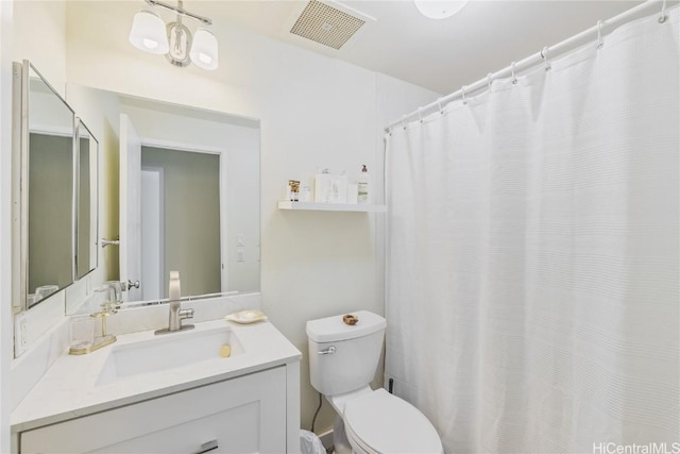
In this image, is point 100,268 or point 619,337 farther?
point 100,268

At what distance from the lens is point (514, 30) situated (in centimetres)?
146

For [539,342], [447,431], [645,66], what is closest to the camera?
[645,66]

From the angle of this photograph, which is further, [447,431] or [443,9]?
[447,431]

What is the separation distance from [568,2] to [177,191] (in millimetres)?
1947

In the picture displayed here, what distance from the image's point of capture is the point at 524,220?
45.6 inches

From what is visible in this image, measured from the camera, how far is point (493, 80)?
4.15 ft

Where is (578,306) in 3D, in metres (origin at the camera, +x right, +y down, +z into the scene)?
(0.82, 0.27, 1.00)

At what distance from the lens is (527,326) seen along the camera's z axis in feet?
3.76

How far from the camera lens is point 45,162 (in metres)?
0.84

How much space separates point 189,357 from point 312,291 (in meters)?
0.66

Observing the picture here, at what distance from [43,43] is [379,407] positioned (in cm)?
186

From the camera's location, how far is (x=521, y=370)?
1.16m

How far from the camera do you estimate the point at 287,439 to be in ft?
3.26

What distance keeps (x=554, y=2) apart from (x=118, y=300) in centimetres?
225

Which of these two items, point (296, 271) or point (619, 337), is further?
point (296, 271)

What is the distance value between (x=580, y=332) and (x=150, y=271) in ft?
5.52

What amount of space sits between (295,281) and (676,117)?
5.03 feet

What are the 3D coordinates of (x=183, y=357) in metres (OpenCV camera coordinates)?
(-0.64, 0.53, 1.17)

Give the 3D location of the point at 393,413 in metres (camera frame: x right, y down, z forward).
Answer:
(0.24, 0.85, 1.32)

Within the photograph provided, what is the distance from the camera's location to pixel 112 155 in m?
1.18

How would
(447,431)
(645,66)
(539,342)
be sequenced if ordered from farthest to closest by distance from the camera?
1. (447,431)
2. (539,342)
3. (645,66)

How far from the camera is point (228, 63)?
141 centimetres
